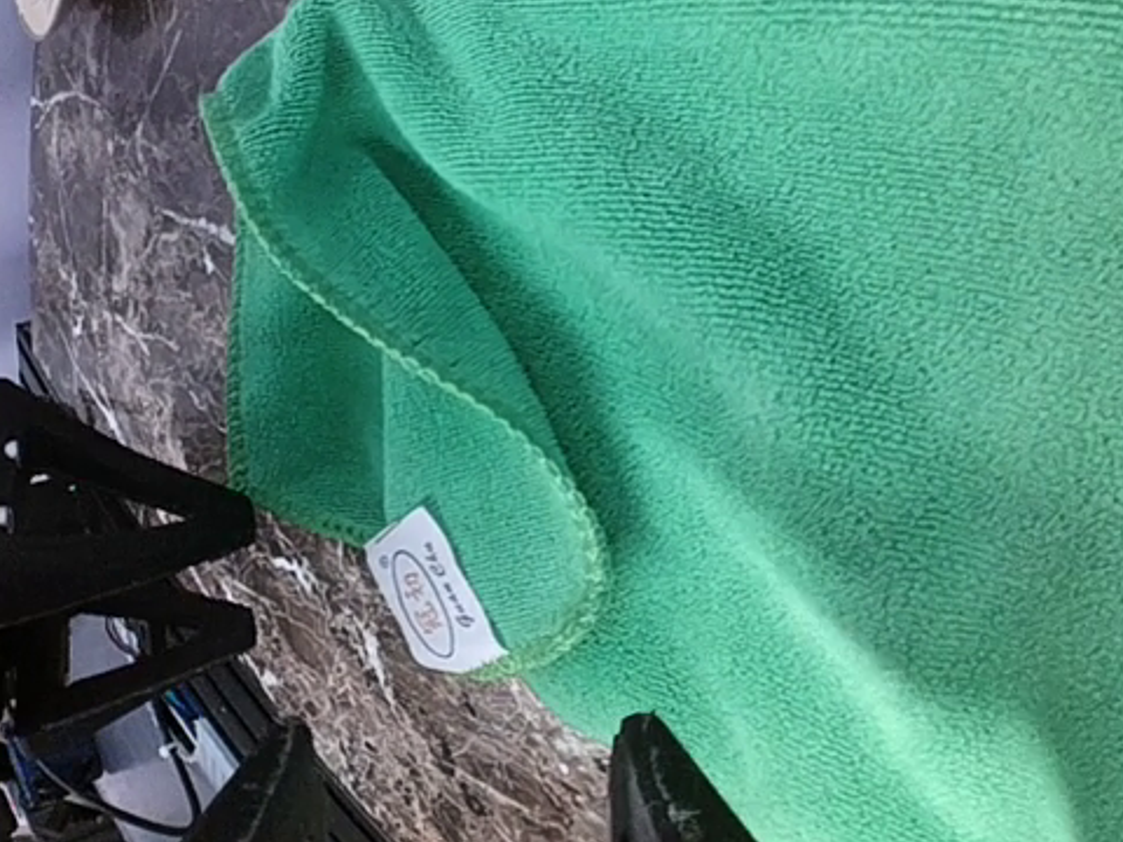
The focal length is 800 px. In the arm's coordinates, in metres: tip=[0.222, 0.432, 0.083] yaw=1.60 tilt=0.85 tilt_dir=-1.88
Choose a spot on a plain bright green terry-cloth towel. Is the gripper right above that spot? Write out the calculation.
Plain bright green terry-cloth towel: pixel (773, 293)
Spot straight below the gripper: (695, 606)
Error right in the image ~ 0.011 m
Error up in the image ~ 0.056 m
Image right, in the arm's axes = (cos(yaw), sin(yaw)) = (cos(1.60), sin(1.60)) = (-0.029, 1.000)
Image up, in the arm's axes = (-sin(yaw), cos(yaw)) = (-1.000, -0.029)
Move = error right * image right + error up * image up = 0.011 * (-0.029, 1.000) + 0.056 * (-1.000, -0.029) = (-0.056, 0.009) m
Goal = tip + move = (0.222, 0.432) + (-0.056, 0.009) = (0.166, 0.441) m
Length of the move = sqrt((-0.056)**2 + 0.009**2) = 0.057 m
Lined up (within 0.02 m)? 0.057 >= 0.02, so no
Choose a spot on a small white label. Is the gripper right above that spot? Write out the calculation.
Small white label: pixel (415, 567)
Spot straight below the gripper: (695, 606)
Error right in the image ~ -0.058 m
Error up in the image ~ -0.007 m (measured parallel to the ground, though from here the point appears above the landing spot)
Image right, in the arm's axes = (cos(yaw), sin(yaw)) = (cos(1.60), sin(1.60)) = (-0.029, 1.000)
Image up, in the arm's axes = (-sin(yaw), cos(yaw)) = (-1.000, -0.029)
Move = error right * image right + error up * image up = -0.058 * (-0.029, 1.000) + (-0.007) * (-1.000, -0.029) = (0.009, -0.058) m
Goal = tip + move = (0.222, 0.432) + (0.009, -0.058) = (0.231, 0.374) m
Length of the move = sqrt(0.009**2 + (-0.058)**2) = 0.059 m
Lined up (within 0.02 m)? 0.059 >= 0.02, so no
